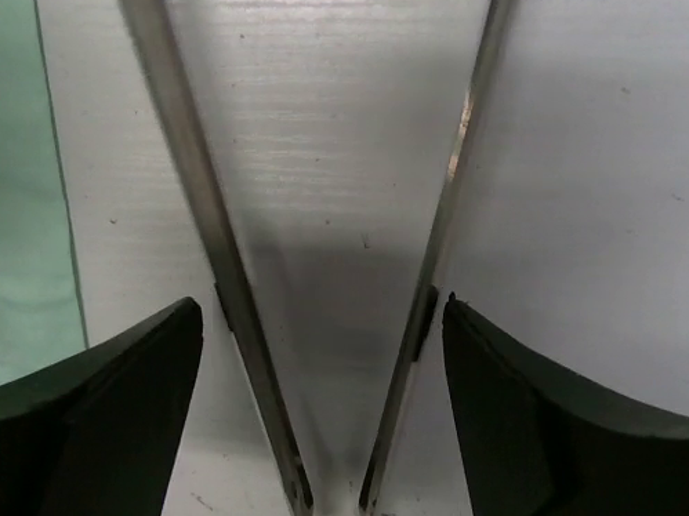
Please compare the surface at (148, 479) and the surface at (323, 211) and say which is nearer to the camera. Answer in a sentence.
Between the surface at (148, 479) and the surface at (323, 211), the one closer to the camera is the surface at (148, 479).

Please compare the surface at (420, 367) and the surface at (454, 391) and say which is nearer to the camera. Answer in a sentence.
Between the surface at (420, 367) and the surface at (454, 391), the one closer to the camera is the surface at (454, 391).

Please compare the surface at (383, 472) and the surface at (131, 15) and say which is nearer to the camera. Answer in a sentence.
Between the surface at (383, 472) and the surface at (131, 15), the one closer to the camera is the surface at (131, 15).

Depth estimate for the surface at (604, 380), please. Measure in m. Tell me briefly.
The camera depth at the surface at (604, 380) is 0.164 meters.

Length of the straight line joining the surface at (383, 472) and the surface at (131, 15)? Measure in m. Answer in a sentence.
The segment joining the surface at (383, 472) and the surface at (131, 15) has a length of 0.157 meters.

